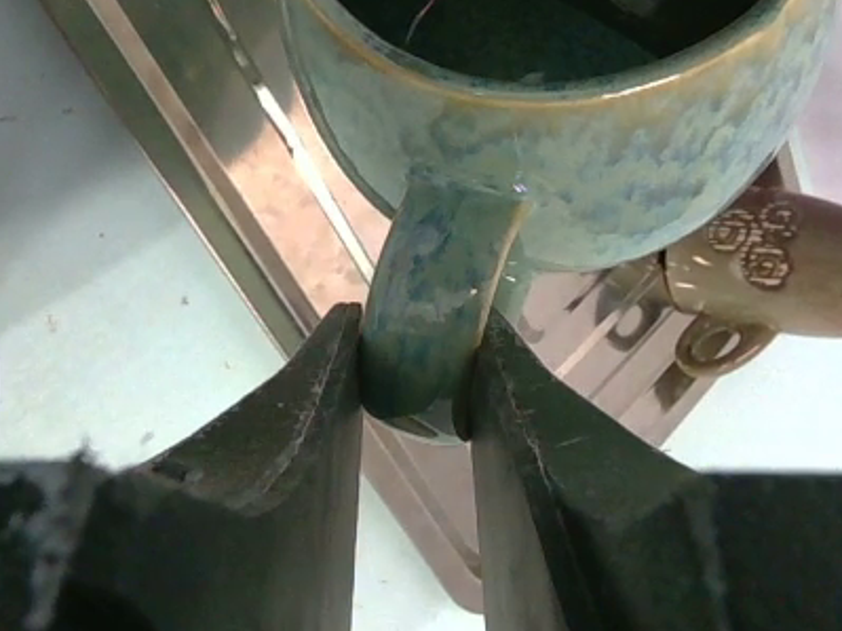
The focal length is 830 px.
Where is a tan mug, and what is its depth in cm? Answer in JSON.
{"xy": [786, 262], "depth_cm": 33.3}
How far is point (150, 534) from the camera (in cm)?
4.1
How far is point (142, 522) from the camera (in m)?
0.040
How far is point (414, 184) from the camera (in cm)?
13.6
